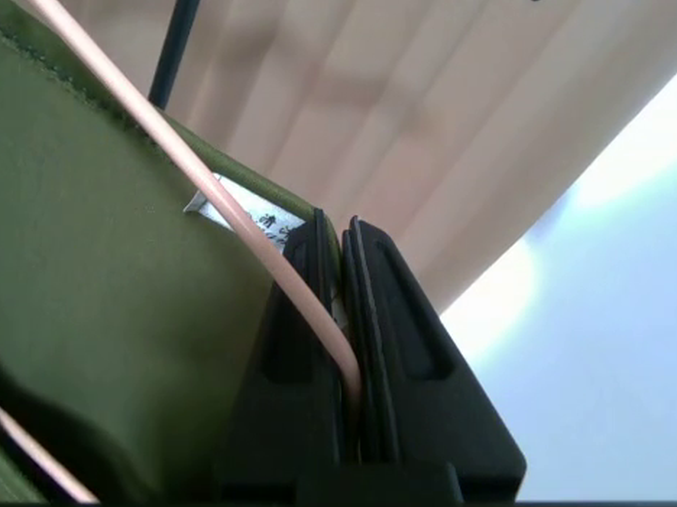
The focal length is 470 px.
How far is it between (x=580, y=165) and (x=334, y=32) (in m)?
0.500

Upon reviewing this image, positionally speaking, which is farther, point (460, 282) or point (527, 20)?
point (460, 282)

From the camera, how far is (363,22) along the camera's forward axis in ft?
2.488

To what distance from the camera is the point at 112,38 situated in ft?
2.199

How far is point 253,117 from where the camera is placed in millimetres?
828

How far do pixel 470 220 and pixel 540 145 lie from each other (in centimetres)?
18.8

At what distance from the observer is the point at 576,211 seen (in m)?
0.874

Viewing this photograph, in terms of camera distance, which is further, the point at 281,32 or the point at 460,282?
the point at 460,282

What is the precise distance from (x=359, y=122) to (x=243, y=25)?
0.268 metres

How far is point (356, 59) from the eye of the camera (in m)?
0.798

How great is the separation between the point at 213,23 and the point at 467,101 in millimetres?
440

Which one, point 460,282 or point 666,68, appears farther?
point 460,282

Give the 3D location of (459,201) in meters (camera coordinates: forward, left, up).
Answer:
(0.941, -0.234, 0.103)

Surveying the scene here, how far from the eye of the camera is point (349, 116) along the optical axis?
2.841 feet

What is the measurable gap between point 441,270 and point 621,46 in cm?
50.7

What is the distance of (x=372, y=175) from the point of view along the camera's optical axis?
925 millimetres

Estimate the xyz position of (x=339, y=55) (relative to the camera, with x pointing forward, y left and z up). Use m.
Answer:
(0.786, 0.000, 0.331)

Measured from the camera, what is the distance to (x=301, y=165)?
919 millimetres

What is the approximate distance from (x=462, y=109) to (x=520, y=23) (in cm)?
15.2

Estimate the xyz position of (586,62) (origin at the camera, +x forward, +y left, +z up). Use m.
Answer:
(0.777, -0.393, 0.304)

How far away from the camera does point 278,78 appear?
2.591ft
